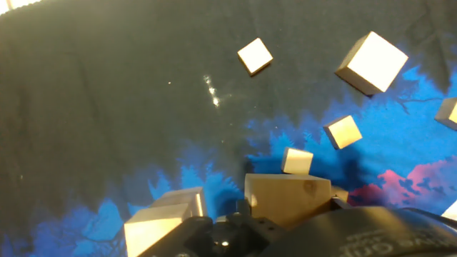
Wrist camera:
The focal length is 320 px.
If the hand sits mid-frame, which side of it, left or right, has more room to spare because of the small block at (446, 115)?
1. left
2. right

1

The small block at (446, 115) would end up on which side, left or right, if the picture were turned through 360°?
1. right
2. left

1

